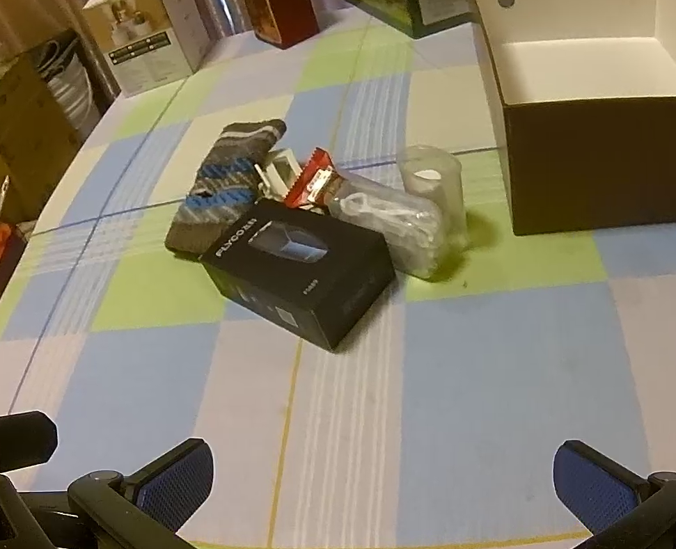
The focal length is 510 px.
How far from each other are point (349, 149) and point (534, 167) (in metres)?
0.227

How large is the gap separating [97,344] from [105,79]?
1.576m

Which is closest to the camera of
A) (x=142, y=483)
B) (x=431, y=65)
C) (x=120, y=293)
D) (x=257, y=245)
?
(x=142, y=483)

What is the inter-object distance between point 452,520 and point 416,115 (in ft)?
1.330

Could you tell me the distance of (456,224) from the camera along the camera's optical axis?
0.374 meters

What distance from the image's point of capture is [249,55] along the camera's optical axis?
76.4 cm

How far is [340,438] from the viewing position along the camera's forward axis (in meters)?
0.312

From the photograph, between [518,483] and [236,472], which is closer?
[518,483]

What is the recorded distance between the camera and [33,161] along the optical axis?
1253mm

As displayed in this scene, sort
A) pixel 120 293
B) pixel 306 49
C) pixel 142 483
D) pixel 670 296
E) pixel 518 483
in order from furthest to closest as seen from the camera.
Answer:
1. pixel 306 49
2. pixel 120 293
3. pixel 670 296
4. pixel 518 483
5. pixel 142 483

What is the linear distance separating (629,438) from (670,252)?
0.517 ft

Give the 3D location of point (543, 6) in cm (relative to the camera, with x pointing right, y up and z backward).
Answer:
(23.8, 33.0, -53.6)

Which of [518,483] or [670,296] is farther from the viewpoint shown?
[670,296]

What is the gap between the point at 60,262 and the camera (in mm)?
545

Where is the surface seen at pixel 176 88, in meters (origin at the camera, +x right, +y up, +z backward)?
(-0.257, 0.296, -0.761)

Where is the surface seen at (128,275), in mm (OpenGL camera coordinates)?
(-207, 2, -488)

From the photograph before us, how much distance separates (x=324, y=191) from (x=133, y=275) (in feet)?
0.714

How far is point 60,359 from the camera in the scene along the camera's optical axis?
0.438 metres

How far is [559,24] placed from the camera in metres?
0.549

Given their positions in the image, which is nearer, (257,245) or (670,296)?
(670,296)

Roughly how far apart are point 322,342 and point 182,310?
5.76 inches

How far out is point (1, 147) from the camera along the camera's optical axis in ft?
3.661

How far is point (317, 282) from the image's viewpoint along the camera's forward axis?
34.4 cm
